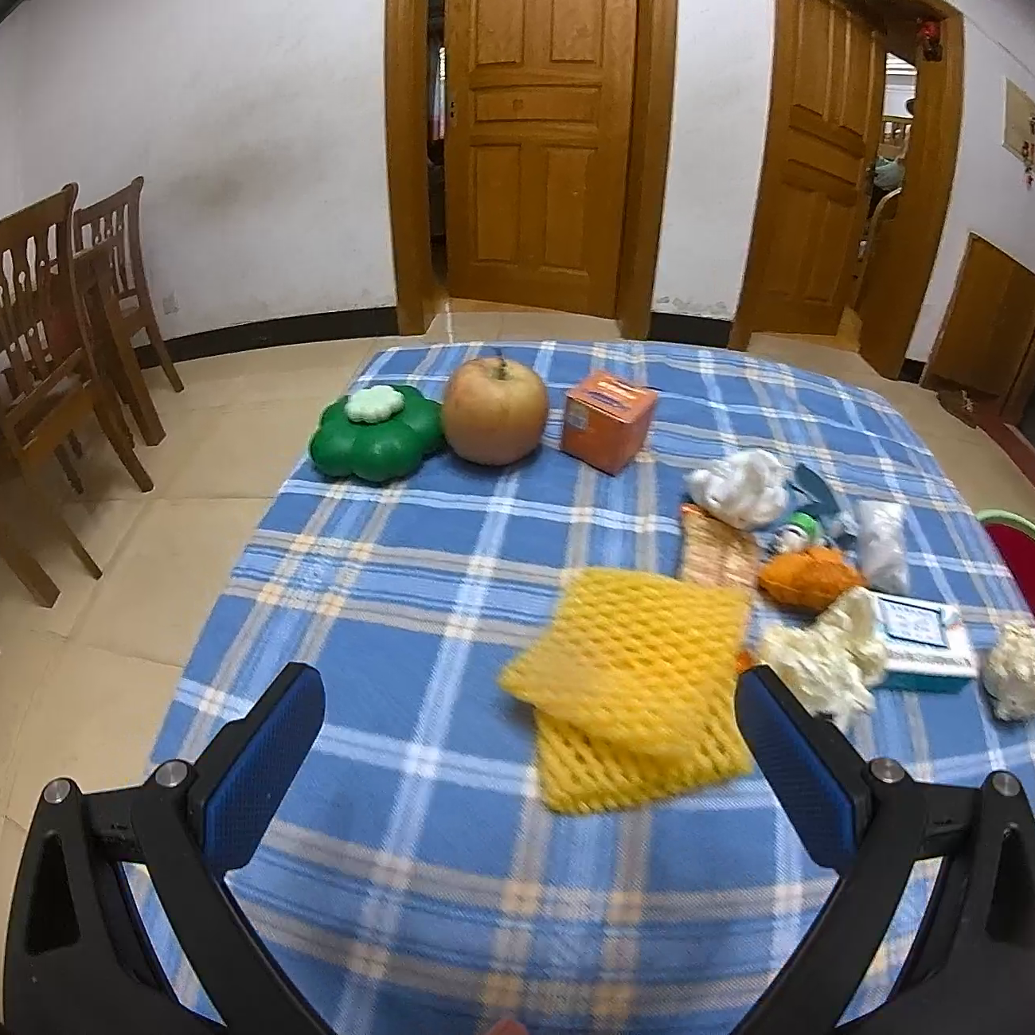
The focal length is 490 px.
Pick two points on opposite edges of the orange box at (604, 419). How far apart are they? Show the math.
Physical size ≈ 5.9 cm
Endpoints: (588, 463), (620, 379)
Size in the image = √((620 - 588)² + (463 - 379)²) = 90 px
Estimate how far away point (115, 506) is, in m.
1.09
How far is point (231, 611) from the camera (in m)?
0.22
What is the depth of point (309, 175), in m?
1.31
